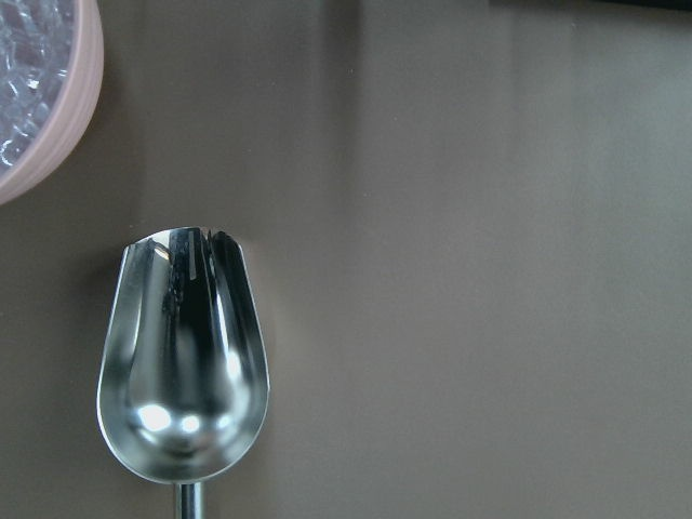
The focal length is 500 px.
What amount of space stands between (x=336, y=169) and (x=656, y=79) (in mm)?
225

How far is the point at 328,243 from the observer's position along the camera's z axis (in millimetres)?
327

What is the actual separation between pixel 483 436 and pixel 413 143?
0.202 meters

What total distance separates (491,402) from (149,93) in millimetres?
301

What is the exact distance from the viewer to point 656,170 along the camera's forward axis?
1.111ft

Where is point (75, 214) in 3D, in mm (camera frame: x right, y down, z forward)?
(-173, -28, 317)

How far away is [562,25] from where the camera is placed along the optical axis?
0.331m

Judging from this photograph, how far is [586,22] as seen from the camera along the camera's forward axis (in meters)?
0.332

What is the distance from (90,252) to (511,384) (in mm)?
289

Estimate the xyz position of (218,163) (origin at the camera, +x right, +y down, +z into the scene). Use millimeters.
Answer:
(-82, -60, 321)

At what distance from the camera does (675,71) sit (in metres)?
0.337

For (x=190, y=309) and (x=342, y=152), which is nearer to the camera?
(x=190, y=309)

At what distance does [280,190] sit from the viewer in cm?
32.4

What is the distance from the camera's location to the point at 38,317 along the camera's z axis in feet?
1.041

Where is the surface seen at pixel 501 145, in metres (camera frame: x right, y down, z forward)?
(0.102, -0.075, 0.331)

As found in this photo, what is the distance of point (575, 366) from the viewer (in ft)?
1.115

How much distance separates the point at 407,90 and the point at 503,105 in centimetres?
6.5

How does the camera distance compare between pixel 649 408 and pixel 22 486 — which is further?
pixel 649 408

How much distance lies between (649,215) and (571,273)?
2.62 inches

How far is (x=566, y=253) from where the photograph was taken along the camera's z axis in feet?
1.105

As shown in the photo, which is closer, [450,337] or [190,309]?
[190,309]
